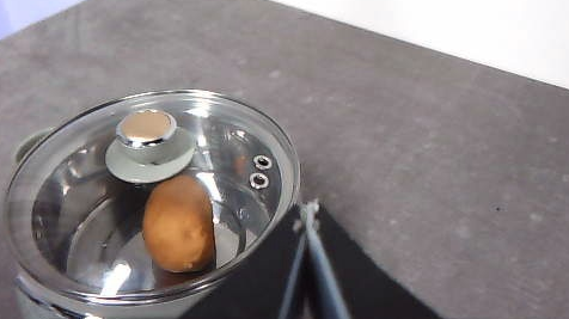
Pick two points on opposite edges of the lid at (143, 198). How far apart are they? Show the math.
Physical size ~ 23.3 cm
Edges: (8, 235), (297, 157)
Apparent size = sqrt((297 - 8)**2 + (235 - 157)**2) = 299 px
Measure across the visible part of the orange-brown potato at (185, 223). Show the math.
Physical size ~ 5.9 cm
Edges: (142, 227), (211, 221)
Apparent size = sqrt((211 - 142)**2 + (227 - 221)**2) = 69 px
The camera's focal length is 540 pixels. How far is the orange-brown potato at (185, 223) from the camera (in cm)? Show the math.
Depth = focal length * physical size / apparent size = 540 * 5.9 / 69 = 46.2 cm
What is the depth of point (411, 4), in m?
0.870
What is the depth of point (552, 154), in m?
0.686
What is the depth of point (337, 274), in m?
0.094
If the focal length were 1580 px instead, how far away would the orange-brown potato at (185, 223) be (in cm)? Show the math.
Depth = focal length * physical size / apparent size = 1580 * 5.9 / 69 = 135.1 cm
